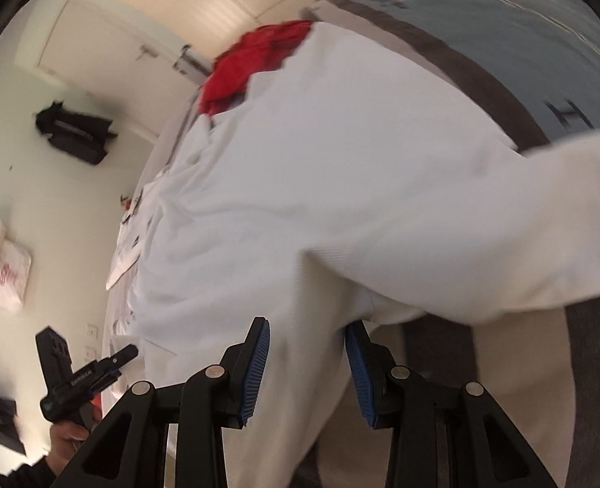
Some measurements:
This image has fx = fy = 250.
- point <383, 206> observed depth: 14.0 cm.
- camera distance difference point <113, 250> vs point <95, 307>: 27.1 cm.
- sensor-to-point <462, 141> distance: 13.0 cm.
- point <242, 95> z distance from camera: 45.6 cm.
- distance camera to point <205, 96>: 46.7 cm.
- point <136, 132> camera range: 207.9 cm.
- straight-line distance point <383, 206> to point <462, 141>: 7.2 cm.
